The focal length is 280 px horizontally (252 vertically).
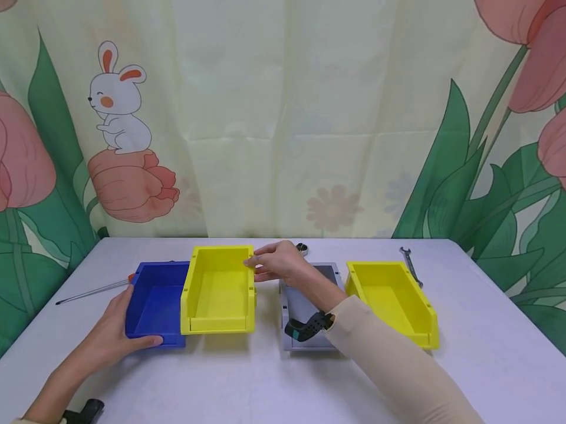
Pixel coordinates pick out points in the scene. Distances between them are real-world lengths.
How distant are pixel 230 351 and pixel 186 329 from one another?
0.11 m

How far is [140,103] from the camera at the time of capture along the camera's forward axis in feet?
1.90

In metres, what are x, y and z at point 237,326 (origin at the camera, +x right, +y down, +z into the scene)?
(-0.076, 0.212, 0.453)

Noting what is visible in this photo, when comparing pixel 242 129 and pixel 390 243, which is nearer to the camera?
pixel 242 129

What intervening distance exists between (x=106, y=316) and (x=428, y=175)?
0.76 m

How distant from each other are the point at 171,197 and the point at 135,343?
0.42m

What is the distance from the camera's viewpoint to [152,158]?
65.4 centimetres

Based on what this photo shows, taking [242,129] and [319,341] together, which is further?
[242,129]

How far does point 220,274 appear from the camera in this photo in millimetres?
588

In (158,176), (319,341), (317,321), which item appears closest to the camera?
(317,321)

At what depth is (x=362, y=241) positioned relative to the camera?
80.2 cm

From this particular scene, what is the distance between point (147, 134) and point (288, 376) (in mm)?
618

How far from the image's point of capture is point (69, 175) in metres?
0.65

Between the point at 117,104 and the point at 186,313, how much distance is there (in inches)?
19.80

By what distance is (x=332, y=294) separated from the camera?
0.42 m

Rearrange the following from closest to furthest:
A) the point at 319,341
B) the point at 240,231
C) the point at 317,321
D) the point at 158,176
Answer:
1. the point at 317,321
2. the point at 319,341
3. the point at 158,176
4. the point at 240,231

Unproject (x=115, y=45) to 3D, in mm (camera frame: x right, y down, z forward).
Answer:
(-325, -357, 508)

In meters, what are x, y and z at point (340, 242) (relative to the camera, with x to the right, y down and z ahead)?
(0.162, 0.097, 0.796)

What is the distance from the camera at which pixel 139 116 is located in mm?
594

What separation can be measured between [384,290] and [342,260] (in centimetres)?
13.1

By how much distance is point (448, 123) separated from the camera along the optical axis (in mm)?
635

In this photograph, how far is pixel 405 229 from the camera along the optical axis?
0.80 meters

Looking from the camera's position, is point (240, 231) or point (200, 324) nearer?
point (200, 324)
